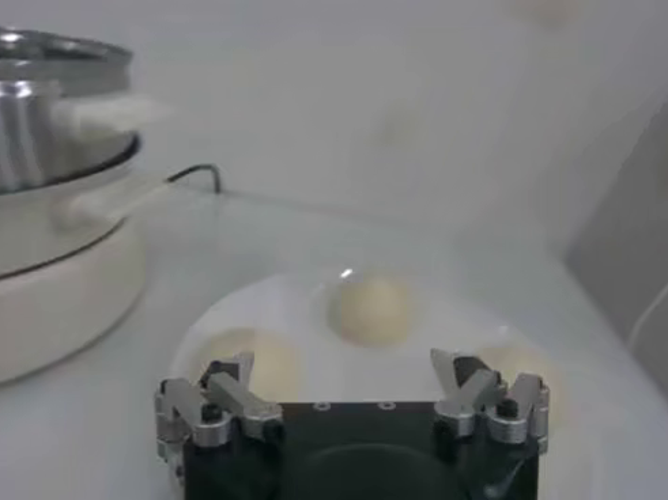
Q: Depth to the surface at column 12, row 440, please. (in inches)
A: approx. 11.5in
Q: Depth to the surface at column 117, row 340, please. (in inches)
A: approx. 15.5in
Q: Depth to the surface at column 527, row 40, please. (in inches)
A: approx. 22.8in
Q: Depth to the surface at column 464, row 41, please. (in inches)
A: approx. 23.0in
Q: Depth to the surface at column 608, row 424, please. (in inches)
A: approx. 15.0in
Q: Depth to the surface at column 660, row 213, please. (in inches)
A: approx. 25.5in
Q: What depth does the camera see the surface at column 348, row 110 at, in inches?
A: approx. 24.9in
